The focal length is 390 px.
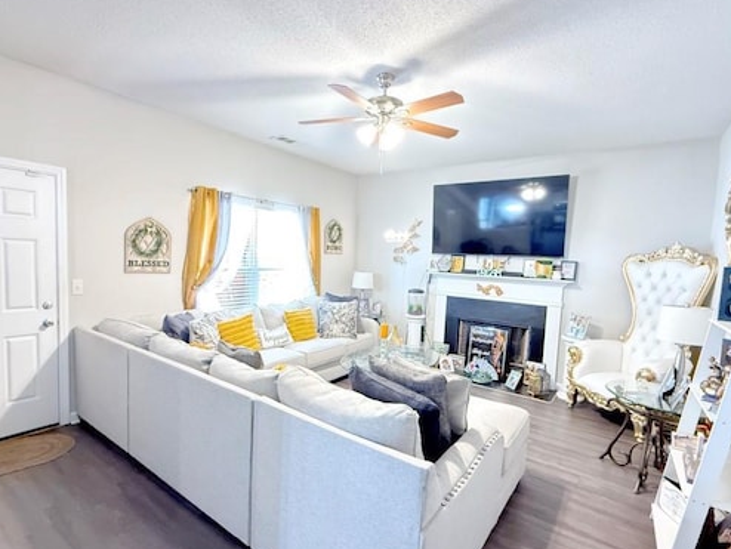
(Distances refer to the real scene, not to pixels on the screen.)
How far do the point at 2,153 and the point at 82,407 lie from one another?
1.94 meters

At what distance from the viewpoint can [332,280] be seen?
5.68m

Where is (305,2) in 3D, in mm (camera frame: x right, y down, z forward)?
(-299, -1333, 1970)

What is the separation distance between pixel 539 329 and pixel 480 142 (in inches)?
86.6

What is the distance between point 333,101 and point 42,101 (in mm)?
2134

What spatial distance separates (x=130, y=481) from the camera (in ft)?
7.72

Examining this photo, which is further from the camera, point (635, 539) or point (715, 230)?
point (715, 230)

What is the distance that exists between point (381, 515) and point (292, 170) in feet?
14.0

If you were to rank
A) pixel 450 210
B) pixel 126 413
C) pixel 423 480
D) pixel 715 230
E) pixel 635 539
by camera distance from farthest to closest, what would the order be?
pixel 450 210 → pixel 715 230 → pixel 126 413 → pixel 635 539 → pixel 423 480

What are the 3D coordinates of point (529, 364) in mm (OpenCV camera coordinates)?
(1835, 1027, 4470)

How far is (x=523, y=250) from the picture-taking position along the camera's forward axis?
4630 mm

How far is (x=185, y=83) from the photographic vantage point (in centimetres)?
296

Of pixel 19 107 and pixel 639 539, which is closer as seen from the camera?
pixel 639 539

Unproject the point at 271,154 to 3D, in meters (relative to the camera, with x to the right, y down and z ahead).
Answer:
(-1.11, -1.40, 4.65)

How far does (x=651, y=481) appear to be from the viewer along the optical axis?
2673 mm

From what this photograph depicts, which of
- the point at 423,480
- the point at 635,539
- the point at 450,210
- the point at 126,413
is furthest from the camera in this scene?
the point at 450,210

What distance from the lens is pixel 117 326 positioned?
2.95m

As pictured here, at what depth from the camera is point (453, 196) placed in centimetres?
509

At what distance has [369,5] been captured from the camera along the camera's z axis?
197 centimetres

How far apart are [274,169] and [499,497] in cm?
400

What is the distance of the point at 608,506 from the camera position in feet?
7.80

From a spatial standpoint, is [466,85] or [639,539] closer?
[639,539]

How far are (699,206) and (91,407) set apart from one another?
5550 mm
